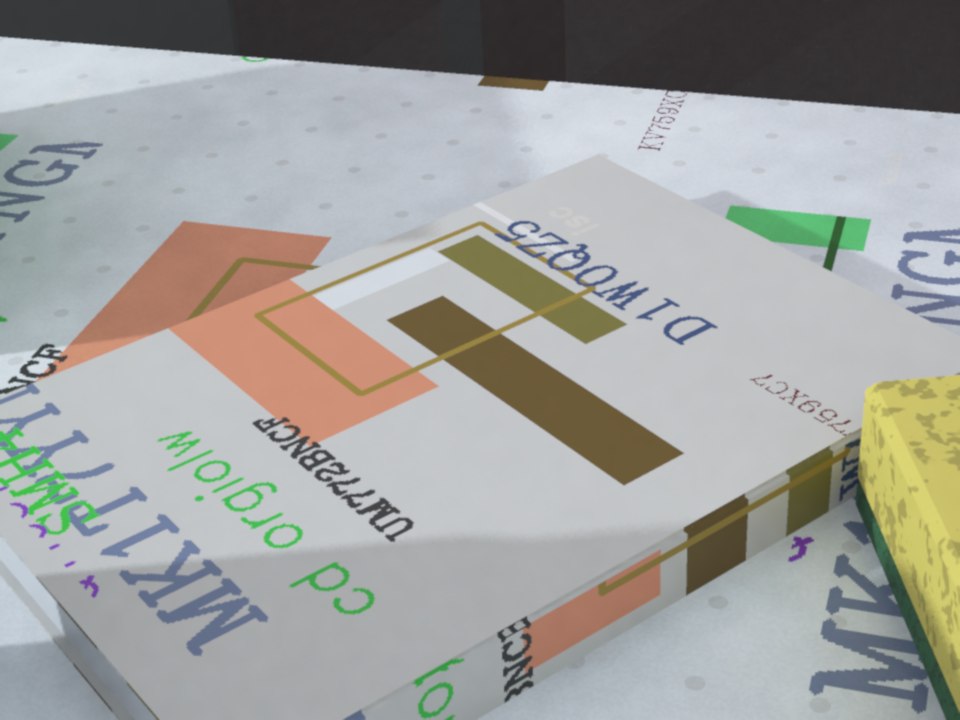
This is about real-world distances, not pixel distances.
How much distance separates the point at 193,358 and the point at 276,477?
51 mm

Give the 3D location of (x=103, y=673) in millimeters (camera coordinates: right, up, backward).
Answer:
(-69, -58, -311)

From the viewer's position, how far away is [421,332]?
381mm

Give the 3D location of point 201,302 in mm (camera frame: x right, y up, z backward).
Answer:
(-71, 15, -429)

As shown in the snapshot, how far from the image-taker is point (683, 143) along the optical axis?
49.0cm

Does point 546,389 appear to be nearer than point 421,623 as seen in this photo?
No

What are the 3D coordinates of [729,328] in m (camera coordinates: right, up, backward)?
(0.055, 0.007, -0.375)

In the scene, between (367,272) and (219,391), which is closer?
(219,391)

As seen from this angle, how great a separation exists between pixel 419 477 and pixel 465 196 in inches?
5.92

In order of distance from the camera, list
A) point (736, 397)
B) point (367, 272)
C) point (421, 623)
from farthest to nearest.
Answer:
1. point (367, 272)
2. point (736, 397)
3. point (421, 623)

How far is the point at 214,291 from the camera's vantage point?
433 millimetres

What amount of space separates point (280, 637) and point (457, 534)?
4.1 cm

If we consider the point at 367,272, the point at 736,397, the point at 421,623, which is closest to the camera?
the point at 421,623

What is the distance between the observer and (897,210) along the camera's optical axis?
0.450 meters

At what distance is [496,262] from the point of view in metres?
0.405

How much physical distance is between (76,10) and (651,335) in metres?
1.564

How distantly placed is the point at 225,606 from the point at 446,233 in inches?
5.53

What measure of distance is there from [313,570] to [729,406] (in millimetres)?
95

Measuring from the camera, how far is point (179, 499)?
334 millimetres

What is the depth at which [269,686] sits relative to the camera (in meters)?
0.289

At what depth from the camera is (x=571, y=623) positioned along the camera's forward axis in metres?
0.308

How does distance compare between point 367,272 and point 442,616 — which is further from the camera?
point 367,272

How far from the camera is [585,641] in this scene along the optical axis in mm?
313
